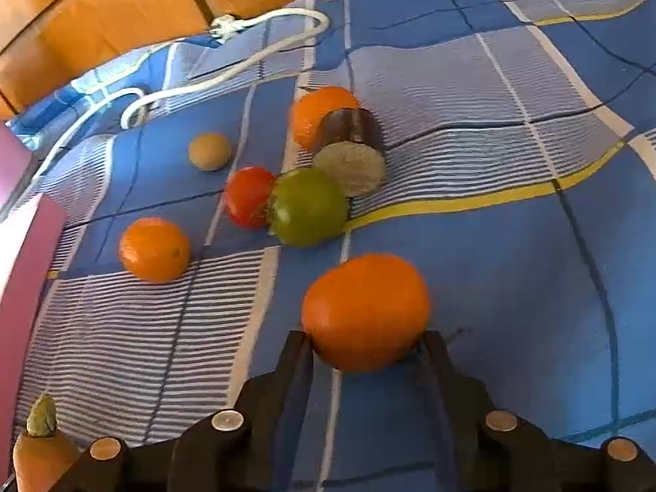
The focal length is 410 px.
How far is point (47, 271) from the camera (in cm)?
23.2
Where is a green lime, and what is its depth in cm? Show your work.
Position in the image: (306, 207)
Edge pixels: (268, 222), (341, 191)
Size in the image = sqrt((341 - 268)^2 + (222 - 191)^2) = 79 px
Real size: about 3.3 cm
Distance from the camera = focal length * real size / size in the image = 410 * 3.3 / 79 = 17.1 cm
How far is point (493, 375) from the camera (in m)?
0.118
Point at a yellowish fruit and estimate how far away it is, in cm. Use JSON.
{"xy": [209, 150], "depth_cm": 23.9}
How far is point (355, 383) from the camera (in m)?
0.133
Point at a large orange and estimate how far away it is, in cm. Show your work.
Position in the image: (365, 310)
Edge pixels: (312, 343), (424, 281)
Size in the image = sqrt((424 - 312)^2 + (343 - 281)^2) = 128 px
Real size: about 3.6 cm
Distance from the camera = focal length * real size / size in the image = 410 * 3.6 / 128 = 11.5 cm
